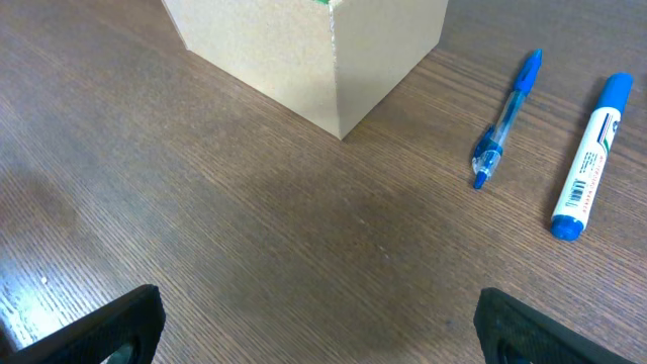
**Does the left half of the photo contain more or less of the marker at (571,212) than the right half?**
less

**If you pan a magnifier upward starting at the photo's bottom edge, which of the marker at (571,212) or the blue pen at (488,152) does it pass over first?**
the marker

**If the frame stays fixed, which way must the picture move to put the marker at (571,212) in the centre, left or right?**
left

